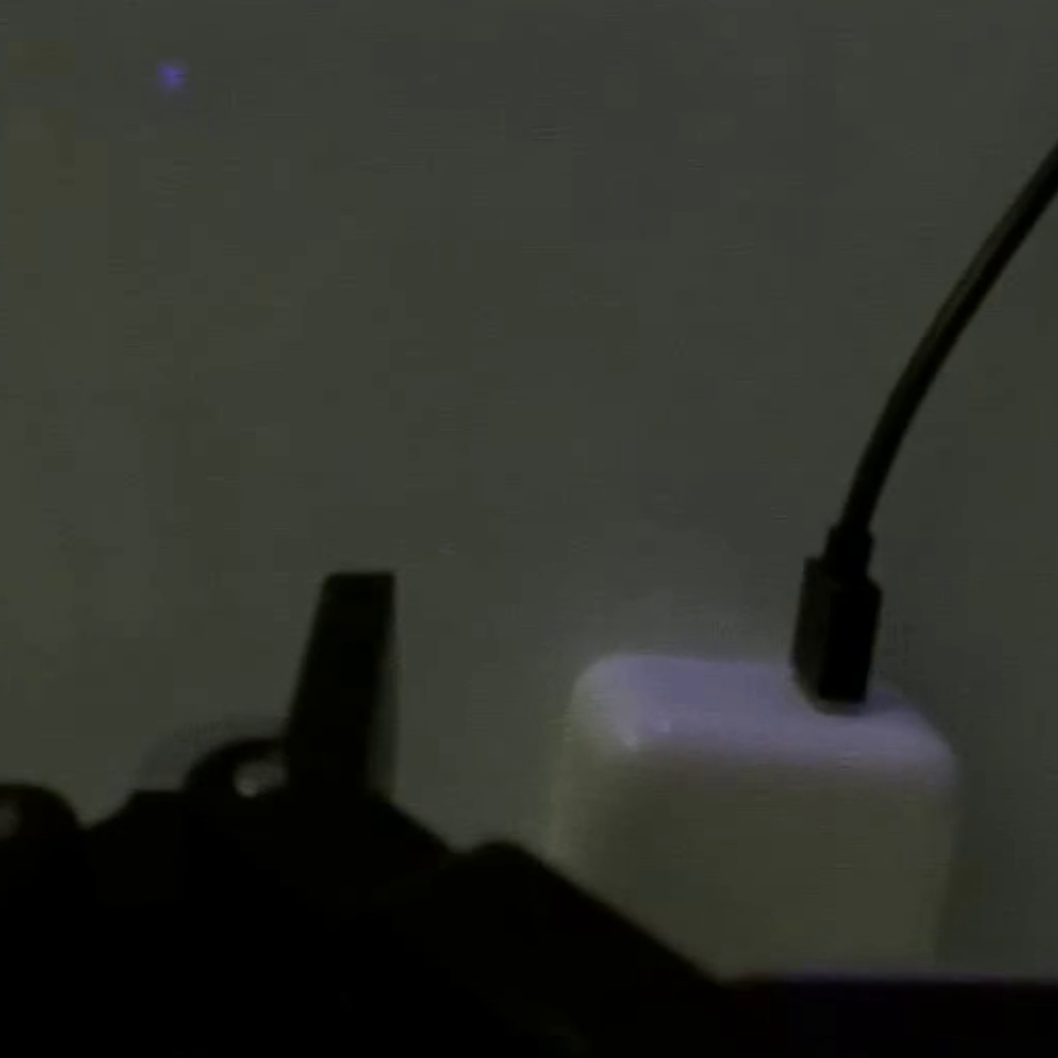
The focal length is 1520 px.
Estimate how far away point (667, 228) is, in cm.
18.4
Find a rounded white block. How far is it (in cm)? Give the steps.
Location: (756, 808)
Opposite edges: (550, 775), (952, 856)
Size in the image = √((952 - 550)² + (856 - 775)²) = 410 px
Real size ≈ 4.8 cm
Depth = focal length · real size / size in the image = 1520 · 4.8 / 410 = 17.8 cm
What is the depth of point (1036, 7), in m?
0.183
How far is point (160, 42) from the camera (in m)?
0.174
